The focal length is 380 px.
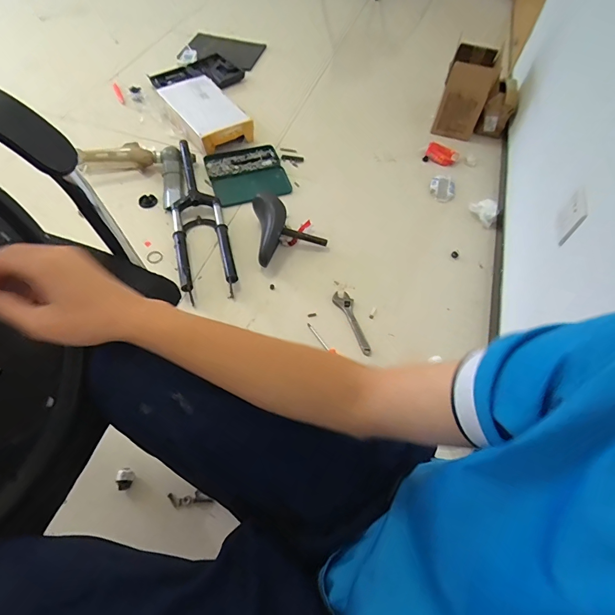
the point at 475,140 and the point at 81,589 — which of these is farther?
the point at 475,140

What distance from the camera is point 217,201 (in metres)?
1.191

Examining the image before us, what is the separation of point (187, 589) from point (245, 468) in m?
0.107

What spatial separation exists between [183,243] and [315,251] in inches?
14.65

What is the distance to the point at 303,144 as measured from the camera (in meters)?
1.440

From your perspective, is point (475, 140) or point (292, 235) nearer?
point (292, 235)

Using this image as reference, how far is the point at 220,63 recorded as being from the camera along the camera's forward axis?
1.587m

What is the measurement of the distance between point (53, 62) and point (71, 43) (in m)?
0.116

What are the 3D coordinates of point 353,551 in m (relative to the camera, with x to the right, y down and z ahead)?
(0.047, 0.252, 0.396)

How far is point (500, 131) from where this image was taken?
1.470 meters

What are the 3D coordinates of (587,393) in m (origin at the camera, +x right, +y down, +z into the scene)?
(0.159, 0.049, 0.217)

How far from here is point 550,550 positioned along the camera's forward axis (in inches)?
8.79

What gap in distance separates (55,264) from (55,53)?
1.930m

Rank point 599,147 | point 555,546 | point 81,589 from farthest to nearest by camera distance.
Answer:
point 599,147
point 81,589
point 555,546

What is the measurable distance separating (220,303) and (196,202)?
13.56 inches

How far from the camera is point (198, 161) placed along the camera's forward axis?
51.78 inches

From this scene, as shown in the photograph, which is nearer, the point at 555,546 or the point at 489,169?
the point at 555,546

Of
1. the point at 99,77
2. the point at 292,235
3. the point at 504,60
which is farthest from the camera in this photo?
the point at 99,77

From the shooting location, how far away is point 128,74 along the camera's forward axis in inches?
72.66

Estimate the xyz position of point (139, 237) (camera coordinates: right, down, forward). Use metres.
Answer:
(-0.498, -0.208, 1.139)

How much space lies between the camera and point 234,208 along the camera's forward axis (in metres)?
1.180

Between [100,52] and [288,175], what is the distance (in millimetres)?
1230

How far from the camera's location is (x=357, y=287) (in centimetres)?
105.8
